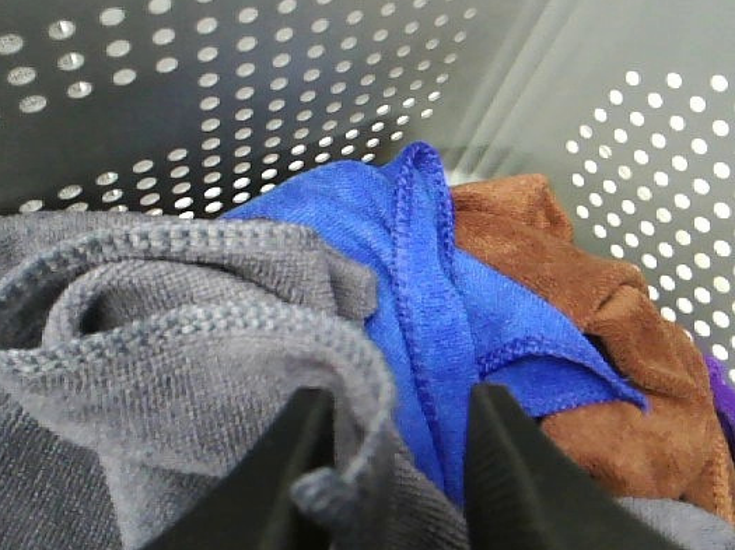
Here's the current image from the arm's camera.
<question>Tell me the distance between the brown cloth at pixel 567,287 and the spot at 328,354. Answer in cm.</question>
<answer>Around 10.6 centimetres, point to point.</answer>
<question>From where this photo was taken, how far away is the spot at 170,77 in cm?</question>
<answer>It's about 17.0 centimetres away.</answer>
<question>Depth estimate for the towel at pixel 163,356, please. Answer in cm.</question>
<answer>About 13.4 centimetres.</answer>
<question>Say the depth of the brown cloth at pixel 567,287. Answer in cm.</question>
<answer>20.6 centimetres.</answer>
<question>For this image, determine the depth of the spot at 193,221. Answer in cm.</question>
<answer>It's 14.5 centimetres away.</answer>
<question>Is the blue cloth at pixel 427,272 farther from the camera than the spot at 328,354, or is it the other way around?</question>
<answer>It would be the blue cloth at pixel 427,272.</answer>
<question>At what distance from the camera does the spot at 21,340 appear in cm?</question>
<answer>Close to 13.7 centimetres.</answer>
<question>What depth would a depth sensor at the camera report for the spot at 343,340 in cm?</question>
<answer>Roughly 12.2 centimetres from the viewpoint.</answer>
